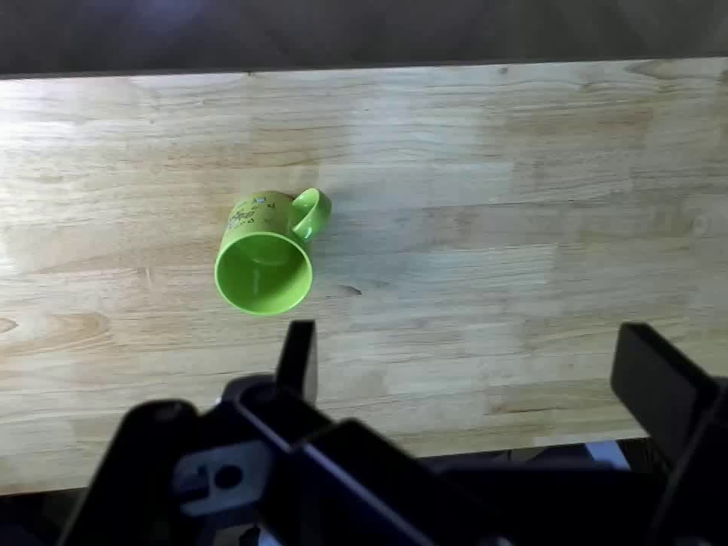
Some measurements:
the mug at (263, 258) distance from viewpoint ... 57.6 centimeters
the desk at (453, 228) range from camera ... 59.1 centimeters
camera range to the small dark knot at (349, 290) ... 61.8 centimeters
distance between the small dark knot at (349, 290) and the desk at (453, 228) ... 13.2 centimeters
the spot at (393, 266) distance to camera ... 60.8 centimeters
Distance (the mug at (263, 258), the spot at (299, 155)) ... 11.4 centimeters
